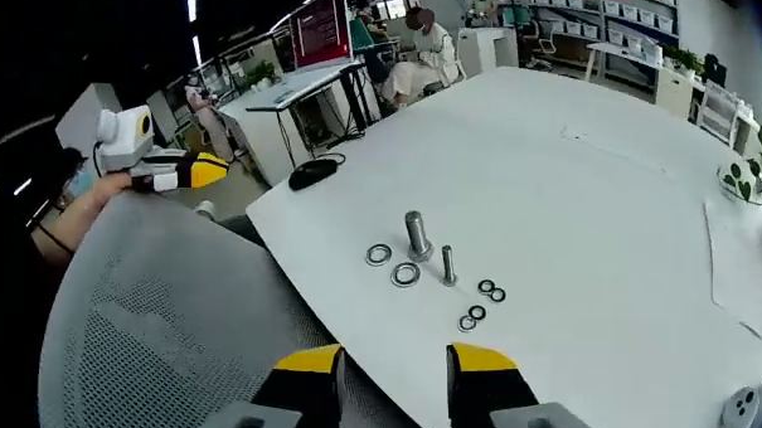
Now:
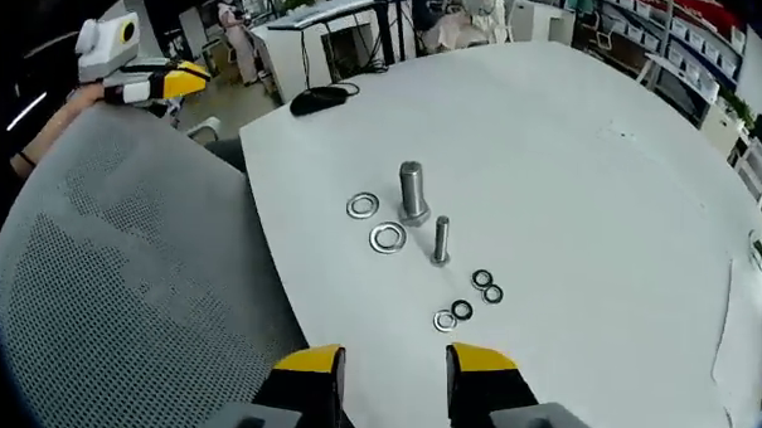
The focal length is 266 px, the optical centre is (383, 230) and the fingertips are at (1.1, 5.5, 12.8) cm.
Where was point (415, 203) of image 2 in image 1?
[420, 243]
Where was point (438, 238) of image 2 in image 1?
[446, 263]
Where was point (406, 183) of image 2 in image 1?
[411, 229]
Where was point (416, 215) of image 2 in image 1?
[423, 252]
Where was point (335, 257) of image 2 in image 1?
[367, 299]
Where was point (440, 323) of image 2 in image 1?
[463, 326]
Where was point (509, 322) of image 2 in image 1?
[519, 320]
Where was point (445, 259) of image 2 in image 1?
[454, 279]
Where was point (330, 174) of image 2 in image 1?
[341, 234]
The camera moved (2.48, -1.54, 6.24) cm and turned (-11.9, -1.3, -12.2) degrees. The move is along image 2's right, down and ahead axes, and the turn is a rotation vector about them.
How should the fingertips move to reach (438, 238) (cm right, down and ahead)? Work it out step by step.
In image 1: (446, 263)
Lens distortion: small
Without the rotation = (446, 263) rotated by (11.9, 1.3, 12.2) degrees = (449, 221)
Shift in y = 221 - 238 = -17 px
Pixels from centre = 221 - 230 = -9 px
Depth = (focal length * move down - pixels from centre * move ahead) / shift = (266 * (-1.54) - (-9) * 6.24) / (-17) = (-409.64 - (-56.16)) / (-17) = -353.48 / (-17) = 20.8 cm
Right of the camera = (x - centre x) * depth / focal length = (438 - 383) * 20.8 / 266 = 4.3 cm
Down from the camera = (y - centre y) * depth / focal length = (238 - 230) * 20.8 / 266 = 0.6 cm
Offset = (right, down, depth) - fingertips = (4.3, 0.6, 20.8) - (1.1, 5.5, 12.8) = (3.2, -4.9, 8.0) cm
Between the fingers? no
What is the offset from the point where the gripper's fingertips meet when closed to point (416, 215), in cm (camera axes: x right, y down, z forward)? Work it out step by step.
In image 1: (423, 252)
Lens distortion: small
Without the rotation = (423, 252) rotated by (11.9, 1.3, 12.2) degrees = (430, 206)
Shift in x = 430 - 416 = 14 px
Pixels from centre = 430 - 383 = 47 px
Depth = (focal length * move right - pixels from centre * move ahead) / shift = (266 * 2.48 - 47 * 6.24) / 14 = (659.68 - 293.28) / 14 = 366.4 / 14 = 26.2 cm
Right of the camera = (x - centre x) * depth / focal length = (416 - 383) * 26.2 / 266 = 3.3 cm
Down from the camera = (y - centre y) * depth / focal length = (215 - 230) * 26.2 / 266 = -1.5 cm
Offset = (right, down, depth) - fingertips = (3.3, -1.5, 26.2) - (1.1, 5.5, 12.8) = (2.2, -7.0, 13.4) cm
Between the fingers? no
